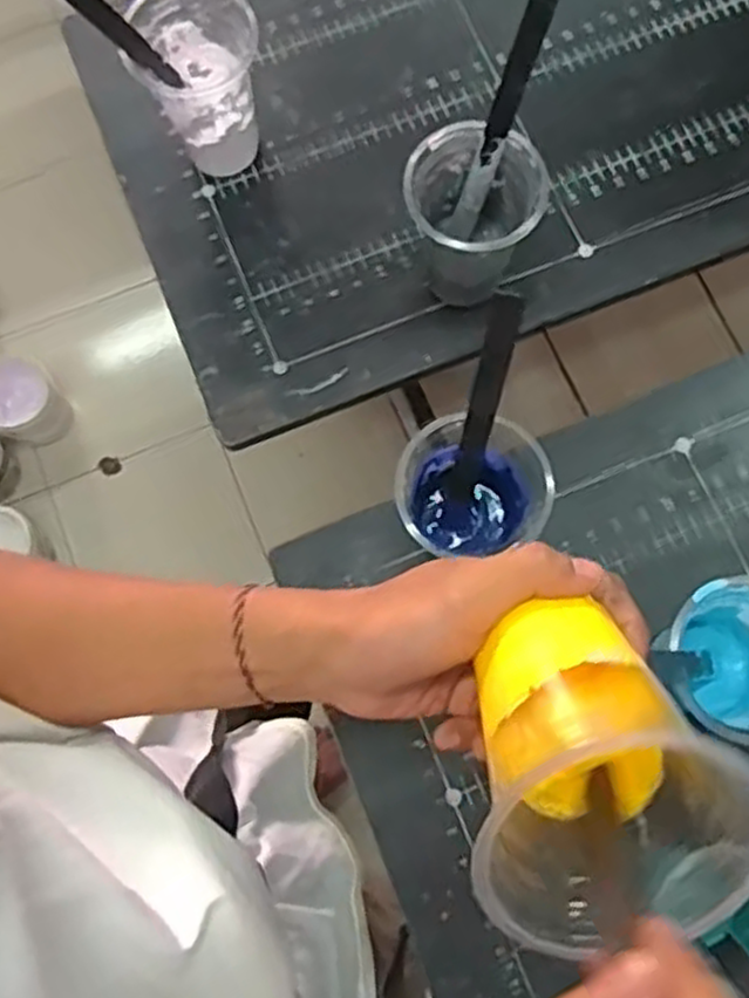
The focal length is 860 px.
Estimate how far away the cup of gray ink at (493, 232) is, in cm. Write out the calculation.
Opposite edges: (473, 119), (473, 306)
True size: about 12.9 cm
Size in pixels = 306 - 119 = 187 px
Distance = focal length * true size / size in pixels = 860 * 12.9 / 187 = 59.3 cm
